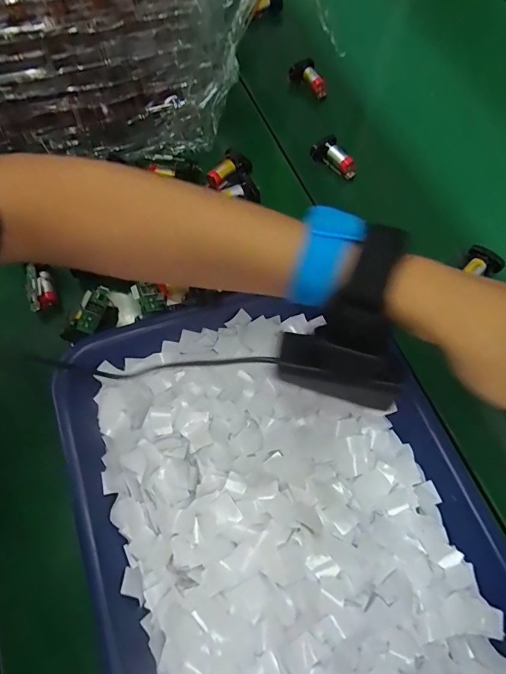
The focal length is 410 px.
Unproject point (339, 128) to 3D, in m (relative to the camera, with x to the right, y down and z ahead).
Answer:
(0.194, -0.469, 0.932)

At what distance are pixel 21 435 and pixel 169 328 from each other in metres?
0.16

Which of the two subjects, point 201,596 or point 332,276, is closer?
point 332,276

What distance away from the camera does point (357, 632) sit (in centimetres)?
25.2

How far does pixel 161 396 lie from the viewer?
31.4 cm

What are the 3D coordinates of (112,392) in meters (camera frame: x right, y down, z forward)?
(-0.106, 0.042, 0.312)

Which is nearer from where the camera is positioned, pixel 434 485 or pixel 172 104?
pixel 434 485

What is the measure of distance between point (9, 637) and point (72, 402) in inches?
6.67

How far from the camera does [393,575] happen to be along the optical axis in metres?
0.27

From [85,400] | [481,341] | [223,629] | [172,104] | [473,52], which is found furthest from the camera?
[473,52]

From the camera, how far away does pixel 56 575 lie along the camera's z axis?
1.045ft

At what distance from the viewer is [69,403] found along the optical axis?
0.30m

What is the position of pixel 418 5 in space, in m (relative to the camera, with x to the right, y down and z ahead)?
(0.302, -0.606, 0.755)

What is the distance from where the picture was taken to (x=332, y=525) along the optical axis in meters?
0.27

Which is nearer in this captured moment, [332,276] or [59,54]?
[332,276]

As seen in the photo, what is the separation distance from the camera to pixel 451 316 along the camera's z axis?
0.624 ft

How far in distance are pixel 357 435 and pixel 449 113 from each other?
0.90 m

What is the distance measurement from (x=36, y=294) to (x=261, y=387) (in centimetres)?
20.4

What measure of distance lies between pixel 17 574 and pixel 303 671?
0.708ft

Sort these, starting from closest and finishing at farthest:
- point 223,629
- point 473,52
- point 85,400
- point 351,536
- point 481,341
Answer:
point 481,341, point 223,629, point 351,536, point 85,400, point 473,52

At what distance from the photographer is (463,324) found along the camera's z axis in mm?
190

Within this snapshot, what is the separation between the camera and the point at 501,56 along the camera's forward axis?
32.28 inches

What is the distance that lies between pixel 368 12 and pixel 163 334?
77.8 cm
